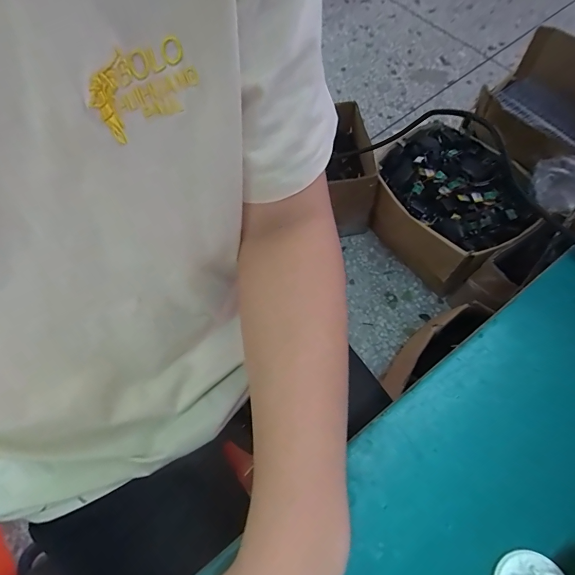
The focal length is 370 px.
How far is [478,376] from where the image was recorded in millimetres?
245

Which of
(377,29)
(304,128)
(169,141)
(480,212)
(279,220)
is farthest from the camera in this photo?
(377,29)

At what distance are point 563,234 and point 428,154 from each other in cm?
61.2

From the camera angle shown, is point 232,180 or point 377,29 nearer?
point 232,180

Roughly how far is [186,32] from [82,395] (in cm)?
23.3

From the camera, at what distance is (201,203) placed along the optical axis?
0.723ft

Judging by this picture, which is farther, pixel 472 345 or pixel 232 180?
pixel 472 345

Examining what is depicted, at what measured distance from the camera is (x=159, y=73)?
16.5cm

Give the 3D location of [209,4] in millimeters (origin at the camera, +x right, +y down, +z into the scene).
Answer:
(-32, -116, 151)

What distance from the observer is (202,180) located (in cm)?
20.9

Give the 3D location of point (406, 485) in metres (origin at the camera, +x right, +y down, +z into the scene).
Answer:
(0.071, 0.119, 0.222)

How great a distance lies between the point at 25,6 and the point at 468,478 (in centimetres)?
30.5

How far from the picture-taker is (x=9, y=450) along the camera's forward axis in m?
0.29

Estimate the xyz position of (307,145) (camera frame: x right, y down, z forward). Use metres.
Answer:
(0.012, -0.086, 0.225)

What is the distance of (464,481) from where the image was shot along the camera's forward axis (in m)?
0.22

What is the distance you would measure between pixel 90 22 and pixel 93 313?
0.16 metres

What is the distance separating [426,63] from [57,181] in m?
1.70

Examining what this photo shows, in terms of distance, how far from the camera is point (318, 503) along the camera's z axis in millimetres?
182

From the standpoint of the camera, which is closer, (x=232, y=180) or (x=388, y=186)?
(x=232, y=180)

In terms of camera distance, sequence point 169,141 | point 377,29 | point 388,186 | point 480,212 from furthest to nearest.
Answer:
point 377,29 → point 388,186 → point 480,212 → point 169,141

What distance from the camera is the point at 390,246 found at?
44.59 inches

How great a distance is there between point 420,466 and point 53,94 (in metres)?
0.26

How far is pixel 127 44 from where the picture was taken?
149 millimetres
